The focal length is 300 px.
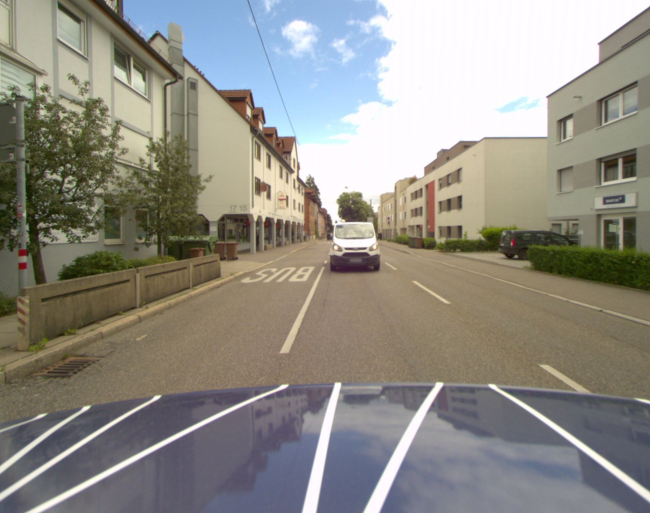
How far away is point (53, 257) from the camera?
8.46 metres

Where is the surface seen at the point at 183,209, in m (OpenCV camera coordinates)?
(-5.31, -1.81, 11.51)

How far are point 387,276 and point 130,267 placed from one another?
818cm

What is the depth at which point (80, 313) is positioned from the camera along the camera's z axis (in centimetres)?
498

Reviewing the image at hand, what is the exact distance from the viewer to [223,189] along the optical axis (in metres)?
21.5

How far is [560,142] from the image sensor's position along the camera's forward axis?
15666 mm

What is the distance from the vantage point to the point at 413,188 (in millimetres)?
48794

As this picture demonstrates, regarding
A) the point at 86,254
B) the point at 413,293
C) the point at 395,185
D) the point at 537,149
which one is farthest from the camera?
the point at 395,185

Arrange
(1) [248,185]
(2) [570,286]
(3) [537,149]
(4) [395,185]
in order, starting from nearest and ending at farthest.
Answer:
(2) [570,286], (1) [248,185], (3) [537,149], (4) [395,185]

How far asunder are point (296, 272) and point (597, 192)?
47.9 feet

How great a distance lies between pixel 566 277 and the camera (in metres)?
9.84

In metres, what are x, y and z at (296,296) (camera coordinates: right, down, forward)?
(-0.74, 1.03, 8.22)

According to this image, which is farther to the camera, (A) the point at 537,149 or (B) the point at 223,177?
(A) the point at 537,149

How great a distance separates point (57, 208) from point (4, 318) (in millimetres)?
2184

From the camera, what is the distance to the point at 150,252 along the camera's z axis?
1259cm

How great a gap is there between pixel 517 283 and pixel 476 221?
1832 cm

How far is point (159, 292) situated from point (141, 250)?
613 cm

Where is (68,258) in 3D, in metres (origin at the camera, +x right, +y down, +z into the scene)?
(-7.26, 0.01, 8.93)

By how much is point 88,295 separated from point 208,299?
10.9 ft

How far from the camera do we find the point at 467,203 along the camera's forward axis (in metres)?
28.0

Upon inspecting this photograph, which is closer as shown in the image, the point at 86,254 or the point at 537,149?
the point at 86,254

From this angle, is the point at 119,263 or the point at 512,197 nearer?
the point at 119,263

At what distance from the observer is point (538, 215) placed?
79.0 feet
